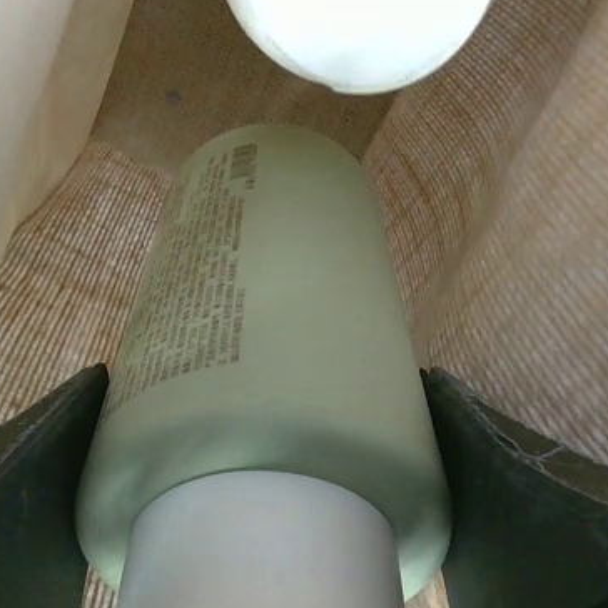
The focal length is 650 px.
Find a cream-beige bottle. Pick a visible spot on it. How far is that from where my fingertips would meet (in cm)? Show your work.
Where the fingertips would meet: at (264, 390), depth ≈ 14.9 cm
Cream-beige bottle: at (263, 510), depth ≈ 9.4 cm
Ahead = object depth - fingertip depth = 9.4 - 14.9 = -5.5 cm
Right of the fingertips ≈ 0.0 cm
Down from the fingertips ≈ 1.1 cm
Straight-line distance = √(ahead² + right² + down²) = √((-5.5)² + 0.0² + 1.1²) = 5.6 cm
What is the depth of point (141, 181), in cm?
27.5
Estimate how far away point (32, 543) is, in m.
0.098
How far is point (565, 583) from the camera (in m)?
0.076
